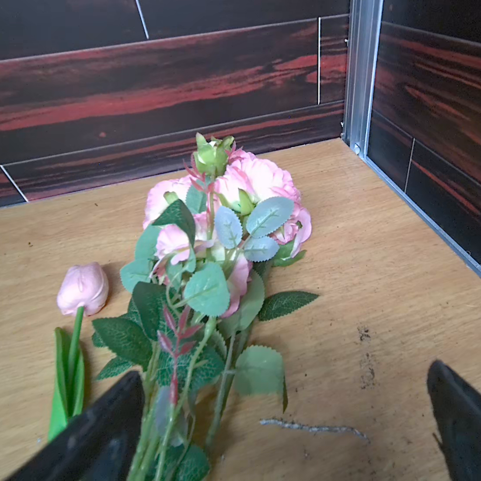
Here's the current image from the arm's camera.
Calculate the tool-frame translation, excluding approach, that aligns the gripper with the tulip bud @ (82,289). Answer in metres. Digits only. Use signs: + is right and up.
[-0.17, -0.07]
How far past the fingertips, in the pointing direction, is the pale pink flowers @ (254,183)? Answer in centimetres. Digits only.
14
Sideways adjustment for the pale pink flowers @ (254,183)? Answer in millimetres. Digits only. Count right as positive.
-20
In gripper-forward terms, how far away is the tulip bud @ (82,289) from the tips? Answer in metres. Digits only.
0.13
